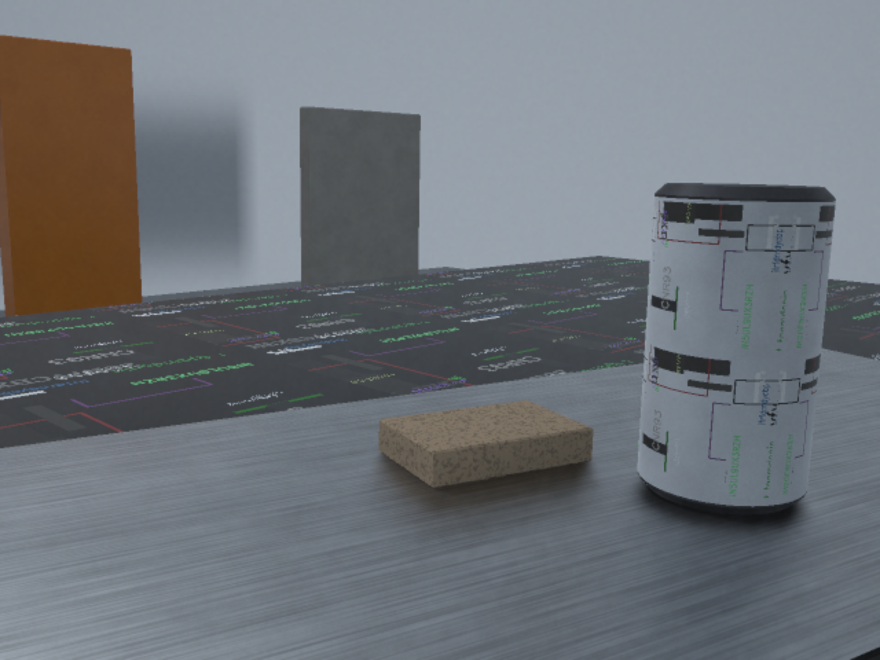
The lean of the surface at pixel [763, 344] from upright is 0 deg.
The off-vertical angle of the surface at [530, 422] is 90 deg.
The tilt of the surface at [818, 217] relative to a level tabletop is 90 deg.
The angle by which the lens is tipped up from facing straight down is 79 deg.
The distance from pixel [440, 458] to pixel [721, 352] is 11.5 centimetres.
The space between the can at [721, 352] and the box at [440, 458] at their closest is 2.3 centimetres.
